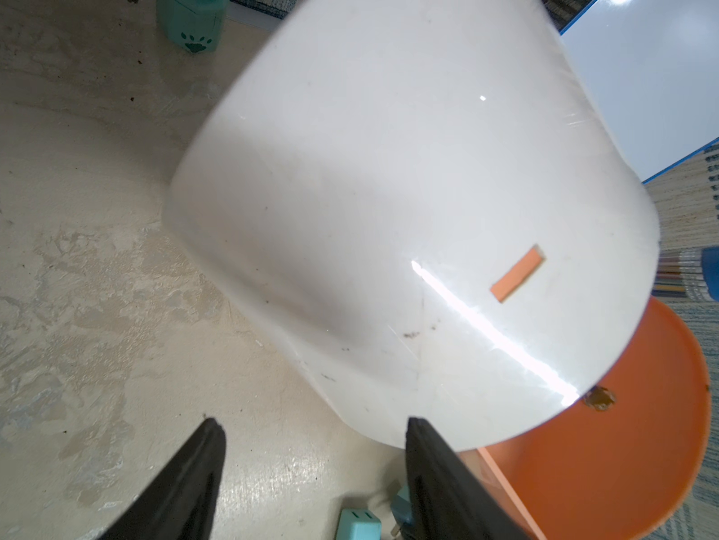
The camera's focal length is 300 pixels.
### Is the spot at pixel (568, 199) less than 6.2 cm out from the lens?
nope

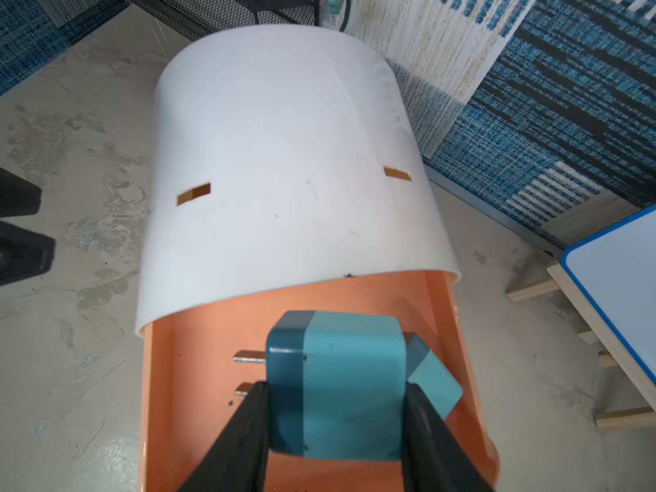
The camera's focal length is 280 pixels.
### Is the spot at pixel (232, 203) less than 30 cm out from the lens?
yep

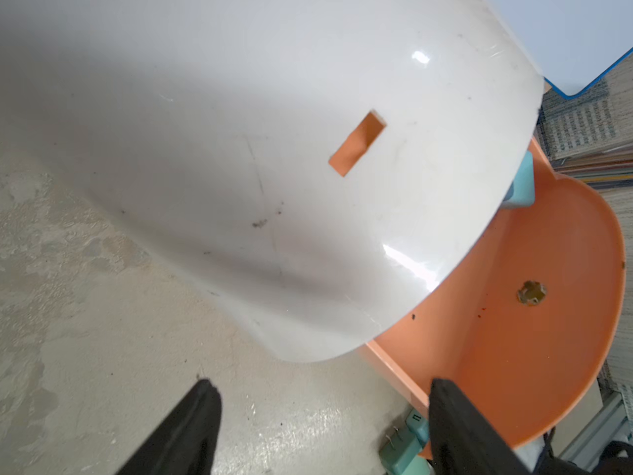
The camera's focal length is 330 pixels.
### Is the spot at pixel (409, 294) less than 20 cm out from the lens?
yep

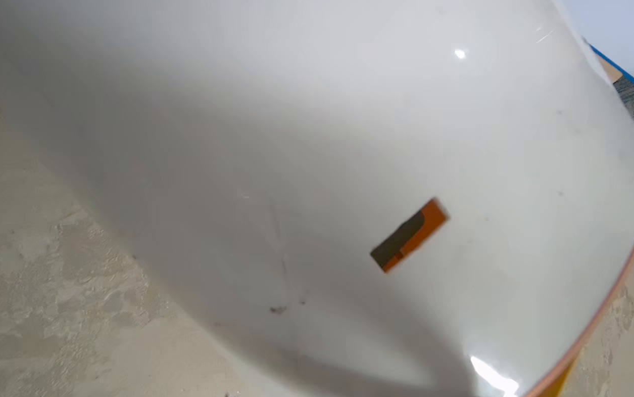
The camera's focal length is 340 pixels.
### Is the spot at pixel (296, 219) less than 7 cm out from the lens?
nope

